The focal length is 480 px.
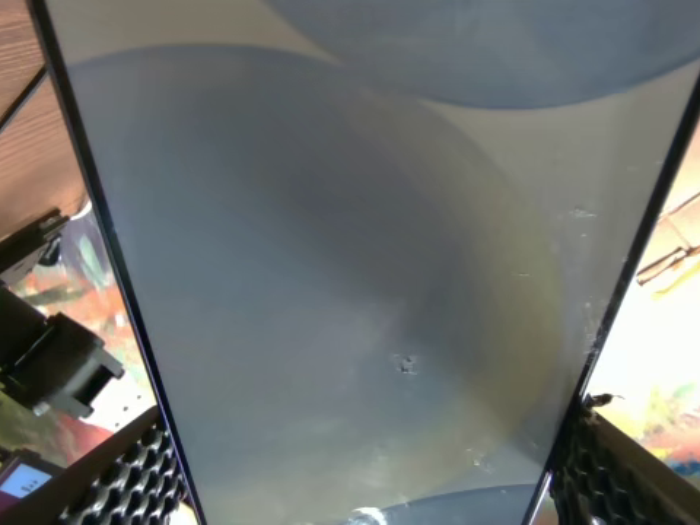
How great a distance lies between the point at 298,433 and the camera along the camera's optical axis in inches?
3.47

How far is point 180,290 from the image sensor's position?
7.1cm

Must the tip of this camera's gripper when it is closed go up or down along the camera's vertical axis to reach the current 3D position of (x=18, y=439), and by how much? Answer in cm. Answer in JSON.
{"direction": "down", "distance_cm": 49.9}

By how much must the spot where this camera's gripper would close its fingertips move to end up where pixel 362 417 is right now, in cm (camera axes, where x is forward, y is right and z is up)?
(-0.9, 0.4, 0.6)

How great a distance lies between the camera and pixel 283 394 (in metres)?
0.083

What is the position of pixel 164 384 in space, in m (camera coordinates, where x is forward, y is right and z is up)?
(0.081, -0.032, -0.021)

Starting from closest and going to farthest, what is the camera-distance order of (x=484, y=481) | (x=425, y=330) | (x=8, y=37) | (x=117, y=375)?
(x=425, y=330)
(x=484, y=481)
(x=8, y=37)
(x=117, y=375)

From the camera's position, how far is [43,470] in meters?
1.409

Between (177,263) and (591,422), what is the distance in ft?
0.244

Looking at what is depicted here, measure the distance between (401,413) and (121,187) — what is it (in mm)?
59

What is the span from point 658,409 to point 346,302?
4.268 feet

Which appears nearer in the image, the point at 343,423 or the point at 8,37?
the point at 343,423

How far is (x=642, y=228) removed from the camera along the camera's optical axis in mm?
66

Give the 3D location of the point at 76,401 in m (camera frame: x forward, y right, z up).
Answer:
(0.445, -0.260, -0.132)

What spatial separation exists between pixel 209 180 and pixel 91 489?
0.141ft

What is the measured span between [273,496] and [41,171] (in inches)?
17.94

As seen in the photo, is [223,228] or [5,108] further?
[5,108]

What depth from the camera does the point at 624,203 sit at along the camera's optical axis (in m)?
0.064

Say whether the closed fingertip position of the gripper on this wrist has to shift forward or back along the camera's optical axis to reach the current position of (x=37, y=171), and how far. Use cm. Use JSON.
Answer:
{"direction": "forward", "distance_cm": 33.4}

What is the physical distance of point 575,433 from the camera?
0.085 m

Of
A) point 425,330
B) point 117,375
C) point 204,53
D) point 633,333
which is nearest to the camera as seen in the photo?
point 204,53

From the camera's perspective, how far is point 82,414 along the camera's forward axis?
0.451m

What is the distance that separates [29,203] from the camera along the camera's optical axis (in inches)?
18.68

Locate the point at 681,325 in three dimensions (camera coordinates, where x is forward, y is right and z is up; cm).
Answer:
(99.2, 69.9, -13.4)

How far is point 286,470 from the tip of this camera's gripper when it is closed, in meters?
0.014

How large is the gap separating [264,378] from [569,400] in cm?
5.4

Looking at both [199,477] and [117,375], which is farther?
[117,375]
